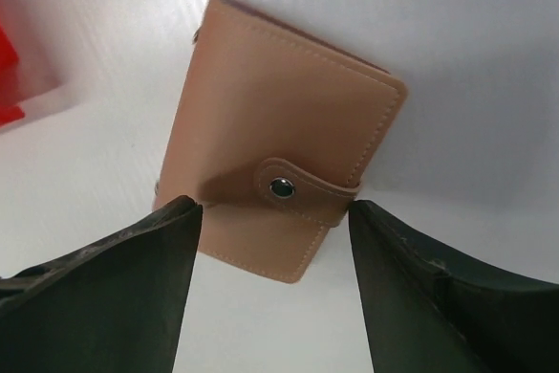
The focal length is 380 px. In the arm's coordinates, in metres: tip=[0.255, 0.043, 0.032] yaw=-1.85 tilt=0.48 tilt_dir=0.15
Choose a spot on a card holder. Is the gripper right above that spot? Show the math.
Card holder: pixel (272, 149)
Where the gripper would land: (276, 201)
Error right in the picture ≈ -0.001 m
Error up in the picture ≈ 0.023 m
Picture right, in the arm's axes = (cos(yaw), sin(yaw)) = (cos(-1.85), sin(-1.85)) = (-0.276, -0.961)
Picture up, in the arm's axes = (-sin(yaw), cos(yaw)) = (0.961, -0.276)
Move = error right · picture right + error up · picture up = -0.001 · (-0.276, -0.961) + 0.023 · (0.961, -0.276) = (0.022, -0.005) m
New position = tip + move = (0.255, 0.043) + (0.022, -0.005) = (0.277, 0.038) m
Length of the move = √(0.022² + (-0.005)²) = 0.023 m
Lined up (within 0.02 m)? 0.023 ≥ 0.02, so no
